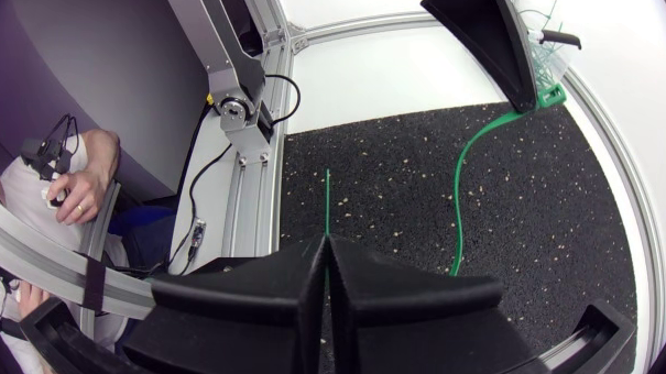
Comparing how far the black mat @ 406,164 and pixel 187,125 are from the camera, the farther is pixel 187,125.
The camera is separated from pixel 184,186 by 45 centimeters.
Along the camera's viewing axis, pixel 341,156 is 39 centimeters out.
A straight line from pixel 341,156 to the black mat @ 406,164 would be 10 centimeters long.
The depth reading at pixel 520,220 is 27 centimeters.
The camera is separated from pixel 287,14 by 56 centimeters.
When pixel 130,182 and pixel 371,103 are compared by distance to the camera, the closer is pixel 371,103.
